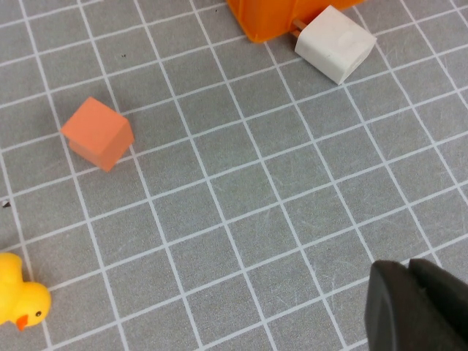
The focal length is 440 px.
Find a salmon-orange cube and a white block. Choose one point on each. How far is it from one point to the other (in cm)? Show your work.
Salmon-orange cube: at (99, 134), depth: about 33.3 cm
White block: at (333, 44), depth: about 40.6 cm
Offset across the image: about 21.2 cm
Depth offset = 40.6 - 33.3 = 7.3 cm
Distance = sqrt(offset across the image^2 + depth offset^2) = sqrt(21.2^2 + 7.3^2) = 22.4 cm
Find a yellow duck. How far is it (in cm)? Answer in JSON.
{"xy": [25, 301], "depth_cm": 29.4}
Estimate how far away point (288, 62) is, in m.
0.429
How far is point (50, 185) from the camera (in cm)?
36.2
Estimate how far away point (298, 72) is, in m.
0.426
